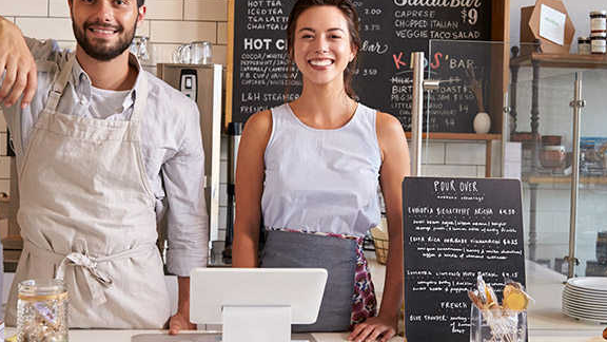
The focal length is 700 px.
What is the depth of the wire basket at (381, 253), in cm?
287.9
